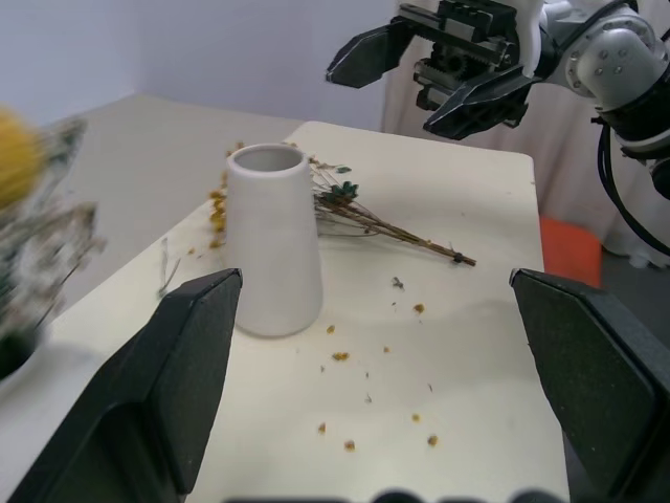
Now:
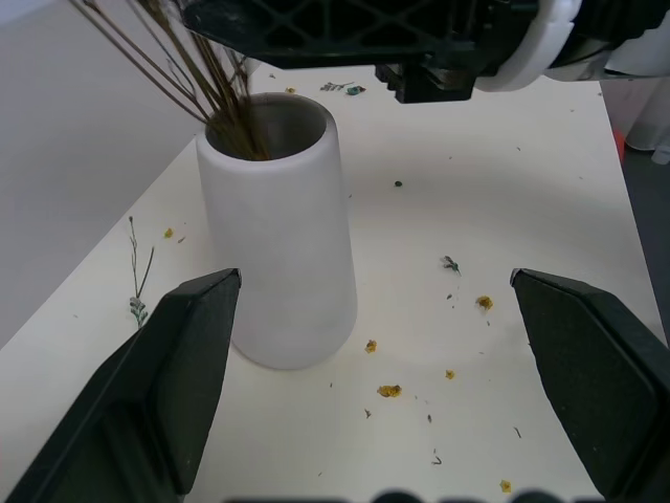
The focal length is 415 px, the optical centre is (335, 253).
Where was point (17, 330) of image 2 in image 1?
[74, 304]
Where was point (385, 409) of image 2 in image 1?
[336, 367]
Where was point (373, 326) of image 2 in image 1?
[334, 314]
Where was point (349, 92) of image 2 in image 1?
[339, 171]
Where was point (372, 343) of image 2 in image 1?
[331, 327]
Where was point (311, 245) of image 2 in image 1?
[289, 234]
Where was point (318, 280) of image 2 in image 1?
[293, 261]
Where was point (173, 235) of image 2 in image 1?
[194, 252]
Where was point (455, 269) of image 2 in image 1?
[401, 287]
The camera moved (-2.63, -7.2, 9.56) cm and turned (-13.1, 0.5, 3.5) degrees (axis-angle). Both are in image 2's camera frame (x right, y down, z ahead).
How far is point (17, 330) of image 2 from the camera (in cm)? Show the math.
Match in image 1: (74, 304)
Lens distortion: small
With the camera's turn undone = (74, 304) rotated by (13.1, -0.5, -3.5) degrees = (71, 225)
Shift in y = 225 - 330 = -105 px
Pixels from centre = 225 - 253 = -28 px
Depth = (focal length * move down - pixels from centre * move ahead) / shift = (415 * (-7.2) - (-28) * 9.56) / (-105) = (-2988 - (-267.68)) / (-105) = -2720.32 / (-105) = 25.9 cm
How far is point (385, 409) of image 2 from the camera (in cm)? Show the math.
Match in image 1: (336, 367)
Lens distortion: small
With the camera's turn undone = (336, 367) rotated by (13.1, -0.5, -3.5) degrees = (336, 269)
Shift in y = 269 - 409 = -140 px
Pixels from centre = 269 - 253 = 16 px
Depth = (focal length * move down - pixels from centre * move ahead) / shift = (415 * (-7.2) - 16 * 9.56) / (-140) = (-2988 - 152.96) / (-140) = -3140.96 / (-140) = 22.4 cm
